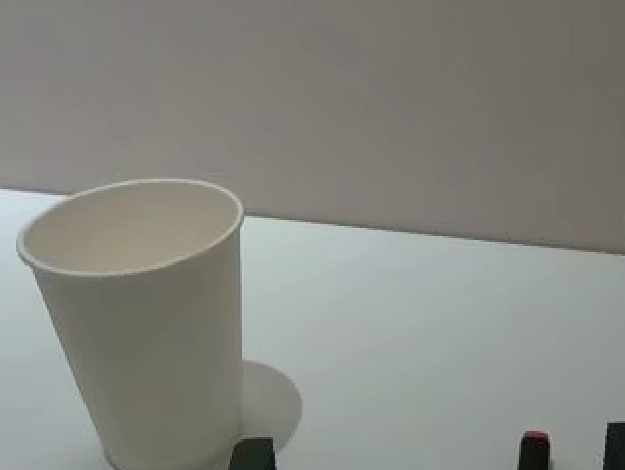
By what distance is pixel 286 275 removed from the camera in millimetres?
514

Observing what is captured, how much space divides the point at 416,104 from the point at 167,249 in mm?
203

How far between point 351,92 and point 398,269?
11.9 centimetres

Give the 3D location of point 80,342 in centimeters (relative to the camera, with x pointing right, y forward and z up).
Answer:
(-9.0, 33.0, -4.2)

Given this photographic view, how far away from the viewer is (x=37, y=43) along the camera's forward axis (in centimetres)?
59.4

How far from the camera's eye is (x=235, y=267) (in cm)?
33.2

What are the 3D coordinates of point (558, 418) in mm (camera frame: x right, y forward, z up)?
(118, 375, -88)

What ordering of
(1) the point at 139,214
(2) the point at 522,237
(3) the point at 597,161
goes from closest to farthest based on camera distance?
(1) the point at 139,214
(3) the point at 597,161
(2) the point at 522,237

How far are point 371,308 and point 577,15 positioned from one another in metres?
0.207

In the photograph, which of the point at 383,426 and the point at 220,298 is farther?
the point at 383,426

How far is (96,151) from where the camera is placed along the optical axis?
62.1 centimetres

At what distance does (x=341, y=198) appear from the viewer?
1.842ft

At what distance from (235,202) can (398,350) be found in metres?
0.135

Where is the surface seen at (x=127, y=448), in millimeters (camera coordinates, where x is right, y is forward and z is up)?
(-78, 359, -92)

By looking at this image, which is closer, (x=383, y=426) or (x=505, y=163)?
(x=383, y=426)

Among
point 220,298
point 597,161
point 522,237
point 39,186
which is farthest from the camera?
point 39,186

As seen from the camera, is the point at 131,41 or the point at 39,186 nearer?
the point at 131,41

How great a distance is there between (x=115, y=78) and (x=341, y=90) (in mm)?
169

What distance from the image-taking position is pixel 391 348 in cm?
43.4

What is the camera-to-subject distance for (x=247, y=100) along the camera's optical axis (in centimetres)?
55.4

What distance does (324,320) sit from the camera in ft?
1.523

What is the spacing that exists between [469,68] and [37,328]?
296 millimetres

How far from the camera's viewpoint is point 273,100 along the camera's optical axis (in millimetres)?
546
